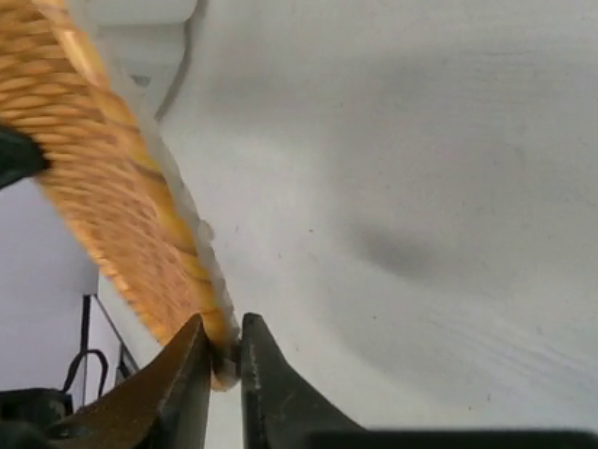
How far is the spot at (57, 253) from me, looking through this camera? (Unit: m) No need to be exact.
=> 0.83 metres
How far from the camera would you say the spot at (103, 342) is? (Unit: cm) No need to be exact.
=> 77 centimetres
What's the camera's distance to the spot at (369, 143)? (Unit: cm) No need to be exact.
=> 28 centimetres
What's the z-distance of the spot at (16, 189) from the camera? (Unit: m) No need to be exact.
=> 0.78 metres
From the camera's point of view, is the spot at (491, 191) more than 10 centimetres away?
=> Yes
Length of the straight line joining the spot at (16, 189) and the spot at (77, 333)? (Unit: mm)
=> 244 millimetres
